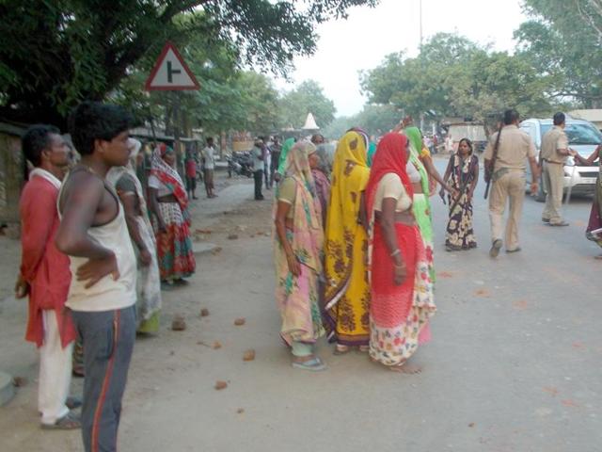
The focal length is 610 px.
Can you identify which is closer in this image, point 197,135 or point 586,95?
point 197,135

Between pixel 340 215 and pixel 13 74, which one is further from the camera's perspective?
pixel 13 74

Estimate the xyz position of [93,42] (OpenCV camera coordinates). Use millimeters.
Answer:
(-2713, -2393, 8000)

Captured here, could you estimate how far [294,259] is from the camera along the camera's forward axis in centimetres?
437

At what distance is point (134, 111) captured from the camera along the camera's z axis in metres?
10.2

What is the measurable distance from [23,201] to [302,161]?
188 cm

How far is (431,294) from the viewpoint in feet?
14.2

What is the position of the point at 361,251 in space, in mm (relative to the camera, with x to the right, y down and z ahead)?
(453, 193, 4566)

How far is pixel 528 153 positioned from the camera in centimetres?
809

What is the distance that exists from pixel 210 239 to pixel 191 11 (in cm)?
406

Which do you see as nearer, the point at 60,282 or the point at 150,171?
the point at 60,282

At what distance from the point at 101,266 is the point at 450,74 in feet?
146

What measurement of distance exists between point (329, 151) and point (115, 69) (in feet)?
12.6

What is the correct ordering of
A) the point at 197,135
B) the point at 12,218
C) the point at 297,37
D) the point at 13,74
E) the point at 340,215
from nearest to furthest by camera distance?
1. the point at 340,215
2. the point at 13,74
3. the point at 12,218
4. the point at 297,37
5. the point at 197,135

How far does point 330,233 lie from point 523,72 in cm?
3793

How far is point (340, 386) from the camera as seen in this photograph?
4137 mm

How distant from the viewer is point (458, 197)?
333 inches

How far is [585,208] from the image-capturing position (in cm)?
1210

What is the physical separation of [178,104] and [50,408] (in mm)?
5703

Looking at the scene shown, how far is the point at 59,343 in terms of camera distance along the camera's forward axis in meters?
3.47

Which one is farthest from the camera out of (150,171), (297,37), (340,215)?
(297,37)

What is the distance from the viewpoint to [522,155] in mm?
8062

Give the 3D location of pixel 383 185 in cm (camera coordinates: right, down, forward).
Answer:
(56, -28, 417)
